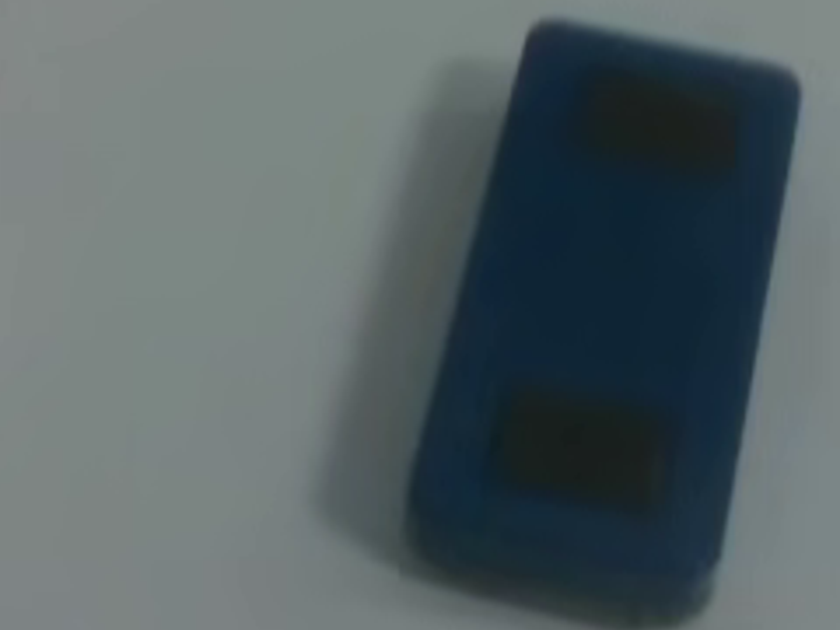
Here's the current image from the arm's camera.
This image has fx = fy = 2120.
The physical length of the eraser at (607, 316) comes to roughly eleven centimetres.
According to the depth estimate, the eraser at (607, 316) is thirty-eight centimetres from the camera.
